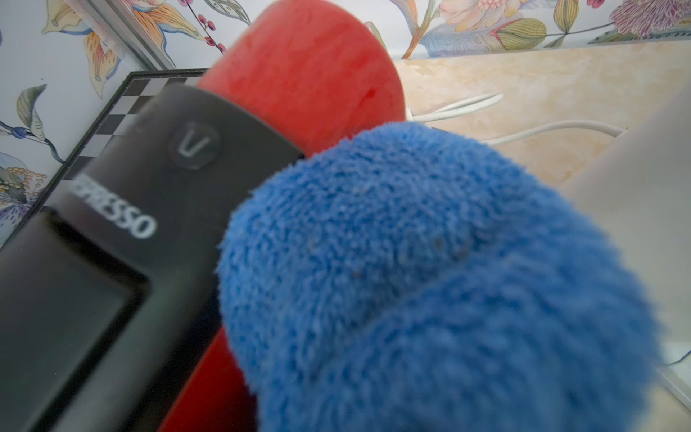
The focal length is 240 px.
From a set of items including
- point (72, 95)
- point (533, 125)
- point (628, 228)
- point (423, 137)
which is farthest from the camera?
point (72, 95)

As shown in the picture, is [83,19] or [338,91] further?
[83,19]

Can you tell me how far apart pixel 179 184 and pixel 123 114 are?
43.1 cm

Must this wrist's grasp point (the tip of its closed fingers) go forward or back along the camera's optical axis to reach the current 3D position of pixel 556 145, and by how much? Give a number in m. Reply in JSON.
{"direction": "forward", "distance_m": 0.165}

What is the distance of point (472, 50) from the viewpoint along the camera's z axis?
1.188 feet

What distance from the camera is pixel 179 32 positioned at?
1.293 ft

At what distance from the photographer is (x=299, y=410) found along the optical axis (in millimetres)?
43

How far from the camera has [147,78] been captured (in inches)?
15.06

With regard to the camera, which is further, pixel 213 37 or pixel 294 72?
pixel 213 37

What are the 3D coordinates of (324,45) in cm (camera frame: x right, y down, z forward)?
(-0.5, -4.3, 6.8)

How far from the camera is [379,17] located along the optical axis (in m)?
0.339

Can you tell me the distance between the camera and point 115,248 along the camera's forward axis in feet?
0.166

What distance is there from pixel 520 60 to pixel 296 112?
0.390 metres

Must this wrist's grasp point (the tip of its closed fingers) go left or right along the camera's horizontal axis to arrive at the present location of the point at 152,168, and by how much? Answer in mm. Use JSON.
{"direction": "left", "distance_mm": 43}

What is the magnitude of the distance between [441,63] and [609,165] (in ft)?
0.834

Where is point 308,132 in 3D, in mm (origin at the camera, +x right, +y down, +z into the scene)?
(-9, -20, 65)

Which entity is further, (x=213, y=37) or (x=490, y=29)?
(x=213, y=37)

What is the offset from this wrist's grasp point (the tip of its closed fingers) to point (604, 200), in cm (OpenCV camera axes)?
(16.7, -5.6, 5.9)

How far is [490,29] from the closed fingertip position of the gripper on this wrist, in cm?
42.6

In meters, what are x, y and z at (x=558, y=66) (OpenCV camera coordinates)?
(0.273, -0.170, 0.305)

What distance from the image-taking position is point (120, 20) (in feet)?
1.199

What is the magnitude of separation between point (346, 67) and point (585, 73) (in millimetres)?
388

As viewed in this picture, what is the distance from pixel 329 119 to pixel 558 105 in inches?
13.60

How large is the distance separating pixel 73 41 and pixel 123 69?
2.50 inches

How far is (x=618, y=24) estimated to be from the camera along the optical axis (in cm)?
31.3

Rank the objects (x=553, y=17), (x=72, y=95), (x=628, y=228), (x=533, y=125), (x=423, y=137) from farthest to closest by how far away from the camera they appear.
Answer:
1. (x=72, y=95)
2. (x=553, y=17)
3. (x=533, y=125)
4. (x=628, y=228)
5. (x=423, y=137)

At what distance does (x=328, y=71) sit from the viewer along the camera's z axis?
67 mm
